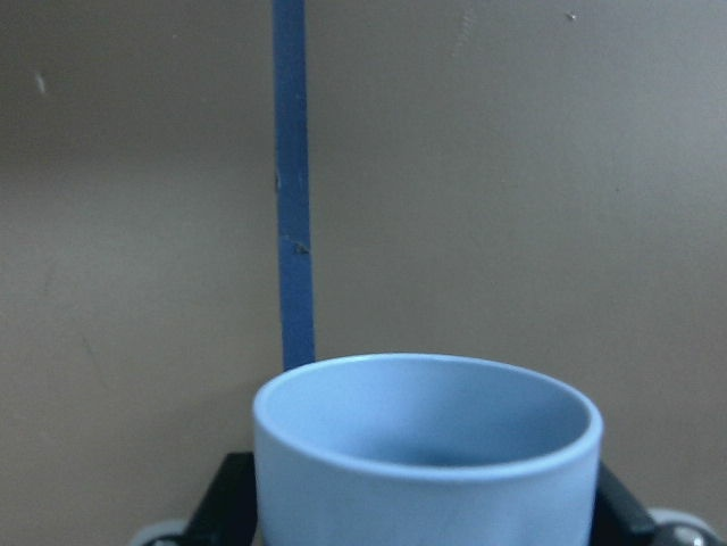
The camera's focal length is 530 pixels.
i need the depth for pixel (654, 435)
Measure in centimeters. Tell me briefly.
The depth is 17.7 cm.
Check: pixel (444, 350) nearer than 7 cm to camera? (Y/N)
N
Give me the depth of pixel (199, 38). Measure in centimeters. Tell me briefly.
Pixel (199, 38) sits about 16.2 cm away.
